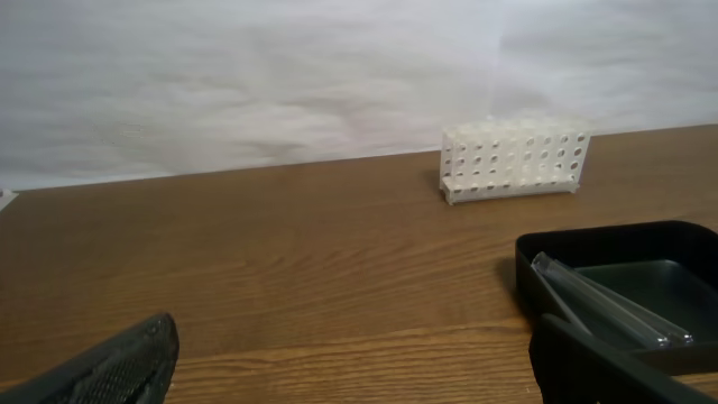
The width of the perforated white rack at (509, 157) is 10.1 cm.
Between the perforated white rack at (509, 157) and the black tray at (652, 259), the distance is 18.3 cm.
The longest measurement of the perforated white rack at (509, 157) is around 18.5 cm.
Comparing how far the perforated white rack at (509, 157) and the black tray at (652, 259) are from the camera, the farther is the perforated white rack.
